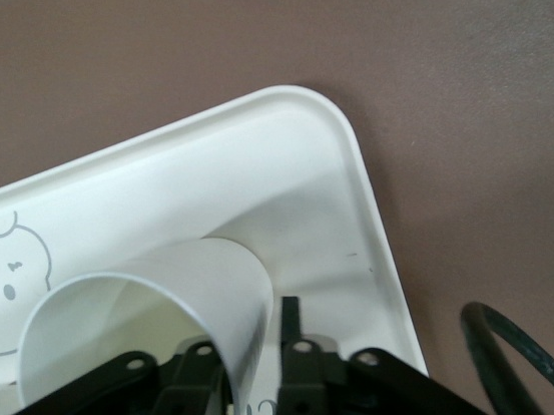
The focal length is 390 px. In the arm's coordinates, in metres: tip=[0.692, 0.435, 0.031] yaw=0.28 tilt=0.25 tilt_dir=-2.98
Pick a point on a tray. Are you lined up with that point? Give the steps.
Tray: at (265, 154)
Where the gripper would land: (261, 317)
Error right in the picture ≈ -0.006 m
Error up in the picture ≈ 0.067 m
Picture right, in the arm's axes = (cos(yaw), sin(yaw)) = (cos(0.28), sin(0.28)) = (0.961, 0.276)
Picture up, in the arm's axes = (-sin(yaw), cos(yaw)) = (-0.276, 0.961)
Move = error right × picture right + error up × picture up = -0.006 × (0.961, 0.276) + 0.067 × (-0.276, 0.961) = (-0.024, 0.063) m
Goal = tip + move = (0.692, 0.435) + (-0.024, 0.063) = (0.668, 0.498) m
Length of the move = √((-0.024)² + 0.063²) = 0.067 m
Lined up (within 0.02 m)? 0.067 ≥ 0.02, so no
